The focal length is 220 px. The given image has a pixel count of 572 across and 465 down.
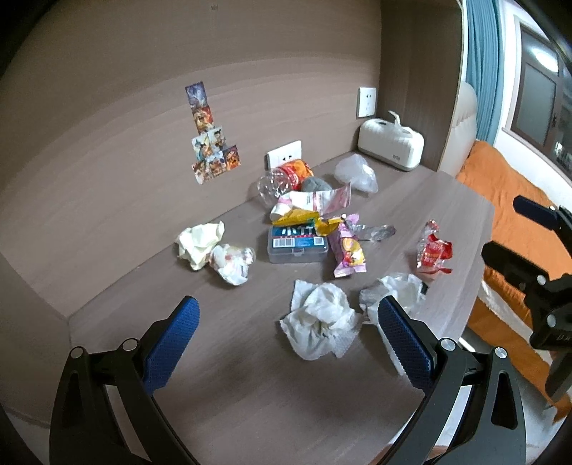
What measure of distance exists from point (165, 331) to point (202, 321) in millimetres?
211

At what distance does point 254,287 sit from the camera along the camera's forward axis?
0.296 meters

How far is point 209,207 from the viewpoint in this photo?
1.246 ft

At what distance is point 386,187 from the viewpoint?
1.462ft

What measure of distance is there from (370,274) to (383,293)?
2.69 inches

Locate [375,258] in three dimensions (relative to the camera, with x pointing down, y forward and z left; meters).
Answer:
(0.030, 0.318, -0.137)

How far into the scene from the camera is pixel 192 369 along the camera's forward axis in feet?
0.708

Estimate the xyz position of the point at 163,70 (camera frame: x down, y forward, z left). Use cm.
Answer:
(-22.1, 18.9, 16.1)

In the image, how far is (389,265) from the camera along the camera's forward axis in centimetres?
30.7

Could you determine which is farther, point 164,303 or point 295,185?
point 295,185

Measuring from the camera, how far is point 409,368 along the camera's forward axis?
0.068 metres

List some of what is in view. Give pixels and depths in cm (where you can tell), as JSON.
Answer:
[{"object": "clear bag", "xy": [358, 174]}, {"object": "wood desk", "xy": [250, 386], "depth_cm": 20.4}, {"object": "white plastic bag", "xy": [393, 290]}, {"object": "crumpled white paper towel", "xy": [322, 322], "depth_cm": 23.2}, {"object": "orange bed cover", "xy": [508, 200]}, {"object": "crushed bottle", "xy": [282, 179], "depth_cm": 38.6}]

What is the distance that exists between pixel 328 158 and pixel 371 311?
0.416 metres

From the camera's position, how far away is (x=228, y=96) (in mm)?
278

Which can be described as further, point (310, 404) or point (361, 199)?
point (361, 199)

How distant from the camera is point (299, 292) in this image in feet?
0.942

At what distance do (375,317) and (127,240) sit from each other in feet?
1.239

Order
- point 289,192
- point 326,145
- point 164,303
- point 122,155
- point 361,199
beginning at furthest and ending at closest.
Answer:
point 326,145 > point 361,199 > point 289,192 > point 164,303 > point 122,155
